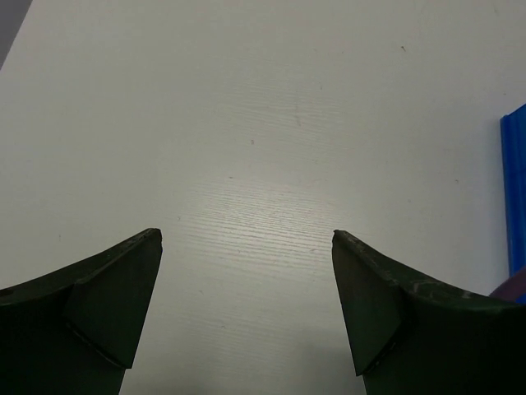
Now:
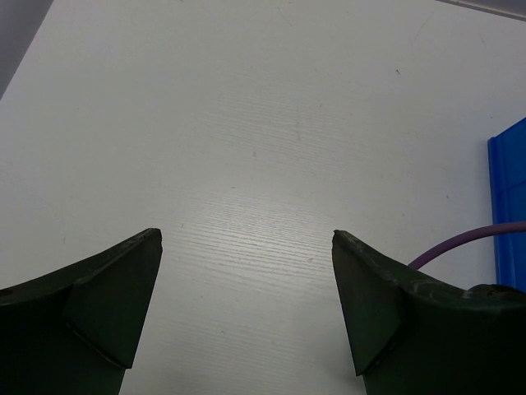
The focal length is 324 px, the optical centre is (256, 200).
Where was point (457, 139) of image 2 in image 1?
[467, 119]
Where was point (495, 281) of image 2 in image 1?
[507, 269]
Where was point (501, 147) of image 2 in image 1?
[515, 126]
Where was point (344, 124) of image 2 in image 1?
[347, 107]
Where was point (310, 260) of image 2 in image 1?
[312, 251]
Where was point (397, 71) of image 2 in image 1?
[402, 48]
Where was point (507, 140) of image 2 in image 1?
[522, 118]
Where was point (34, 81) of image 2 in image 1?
[24, 74]
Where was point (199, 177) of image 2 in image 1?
[195, 168]
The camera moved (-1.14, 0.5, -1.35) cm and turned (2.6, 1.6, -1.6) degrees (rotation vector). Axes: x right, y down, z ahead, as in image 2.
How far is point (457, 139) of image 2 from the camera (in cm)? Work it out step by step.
In image 1: (467, 119)
Lens distortion: small
With the camera's turn undone = (467, 119) rotated by (-2.6, -1.6, 1.6) degrees = (454, 141)
Parallax in x = 454 - 457 = -3 px, too small to triangulate
Estimated depth ~ 44.3 cm
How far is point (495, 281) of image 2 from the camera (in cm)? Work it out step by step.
In image 1: (507, 269)
Lens distortion: small
With the camera's turn undone = (507, 269) rotated by (-2.6, -1.6, 1.6) degrees = (493, 290)
Parallax in y = 290 - 281 = 9 px, too small to triangulate
Estimated depth ~ 38.5 cm
